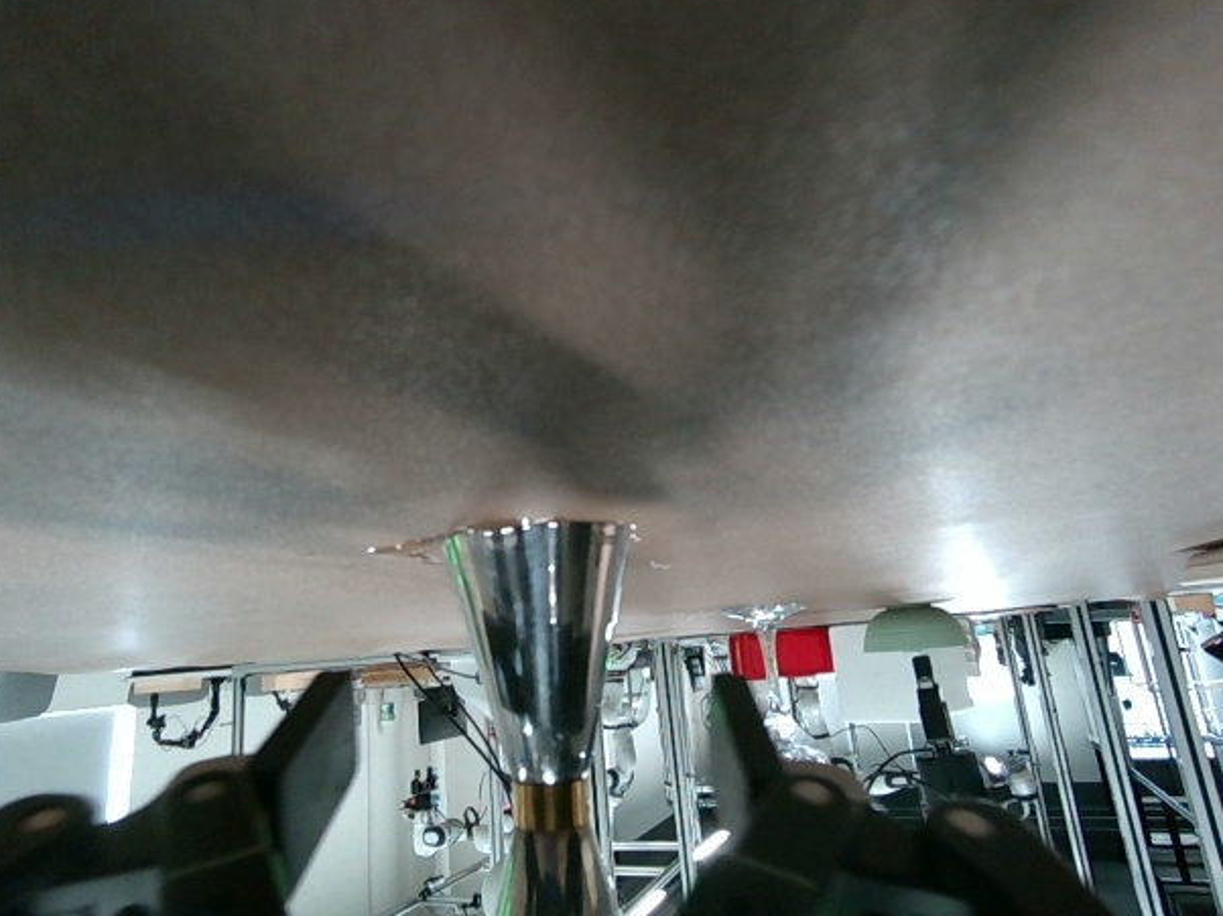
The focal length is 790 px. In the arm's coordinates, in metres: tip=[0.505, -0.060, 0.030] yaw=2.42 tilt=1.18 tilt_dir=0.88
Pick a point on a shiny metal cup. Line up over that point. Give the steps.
Shiny metal cup: at (539, 644)
Spot straight below the gripper: (516, 552)
Offset right in the picture: about 0.006 m
Offset up in the picture: about 0.021 m (measured in the arm's xy plane; from this camera angle, the point appears below the landing spot)
Picture right, in the arm's axes = (cos(yaw), sin(yaw)) = (cos(2.42), sin(2.42)) = (-0.751, 0.661)
Picture up, in the arm's axes = (-sin(yaw), cos(yaw)) = (-0.661, -0.751)
Move = offset right * picture right + offset up * picture up = 0.006 * (-0.751, 0.661) + 0.021 * (-0.661, -0.751) = (-0.018, -0.012) m
Target = tip + move = (0.505, -0.060) + (-0.018, -0.012) = (0.487, -0.072) m
Distance to move = sqrt((-0.018)^2 + (-0.012)^2) = 0.022 m
Lined up to begin with (within 0.02 m)? 0.022 >= 0.02, so no
